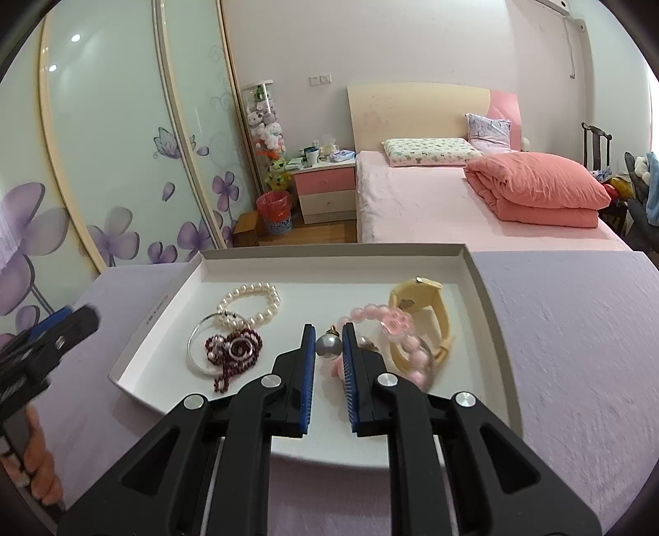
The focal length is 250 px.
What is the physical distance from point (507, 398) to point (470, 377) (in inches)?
1.65

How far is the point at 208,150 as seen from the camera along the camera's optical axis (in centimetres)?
135.8

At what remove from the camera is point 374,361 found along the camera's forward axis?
9.0cm

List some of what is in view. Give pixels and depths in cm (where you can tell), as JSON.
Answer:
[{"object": "pink bead bracelet", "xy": [396, 330]}, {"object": "grey pearl pendant", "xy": [328, 345], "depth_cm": 11.9}, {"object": "pink bed", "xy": [452, 198], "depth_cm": 106.8}, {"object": "yellow watch", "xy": [419, 297], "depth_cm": 20.3}, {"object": "silver bangle", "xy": [197, 350]}, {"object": "nightstand", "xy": [325, 190], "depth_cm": 178.0}]

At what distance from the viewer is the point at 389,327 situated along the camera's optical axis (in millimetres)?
170

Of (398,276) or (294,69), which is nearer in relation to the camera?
(398,276)

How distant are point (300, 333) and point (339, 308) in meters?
0.04

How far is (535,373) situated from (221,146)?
188.7 cm

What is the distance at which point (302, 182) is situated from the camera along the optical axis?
5.773ft

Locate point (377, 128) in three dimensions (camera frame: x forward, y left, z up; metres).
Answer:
(1.703, -0.365, 1.062)

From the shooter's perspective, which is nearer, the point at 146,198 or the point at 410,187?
the point at 146,198

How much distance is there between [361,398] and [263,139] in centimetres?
198.7

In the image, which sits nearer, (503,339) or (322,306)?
(503,339)

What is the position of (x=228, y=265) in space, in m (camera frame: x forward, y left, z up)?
(0.304, 0.126, 0.003)

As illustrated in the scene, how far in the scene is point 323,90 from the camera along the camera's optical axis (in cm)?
161.9

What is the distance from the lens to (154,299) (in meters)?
0.29

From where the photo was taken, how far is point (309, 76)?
1552mm

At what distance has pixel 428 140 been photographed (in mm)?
1586
